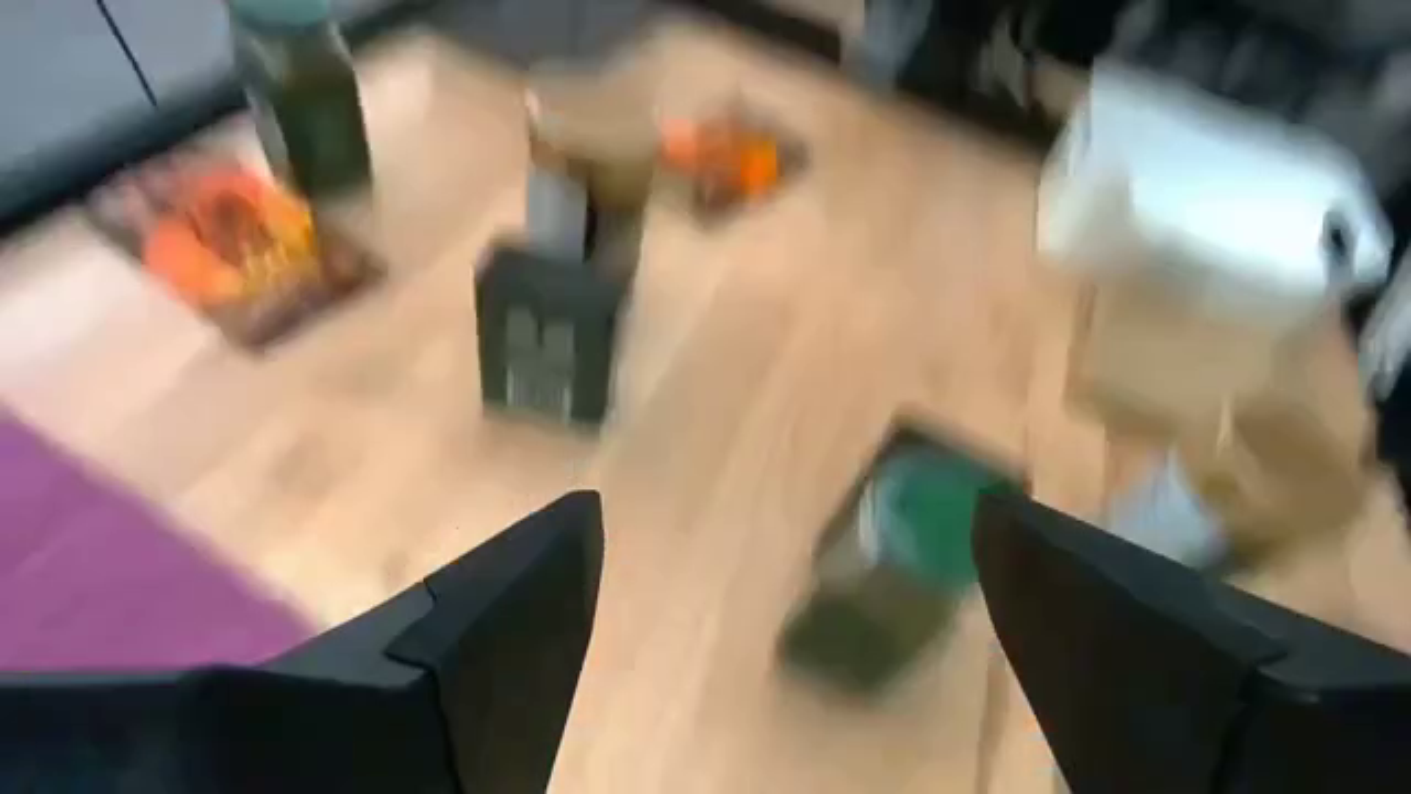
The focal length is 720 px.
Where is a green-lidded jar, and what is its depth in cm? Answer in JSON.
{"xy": [292, 47], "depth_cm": 32.6}
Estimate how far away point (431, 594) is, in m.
0.071
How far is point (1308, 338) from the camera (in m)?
0.522
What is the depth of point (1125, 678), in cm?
7.1
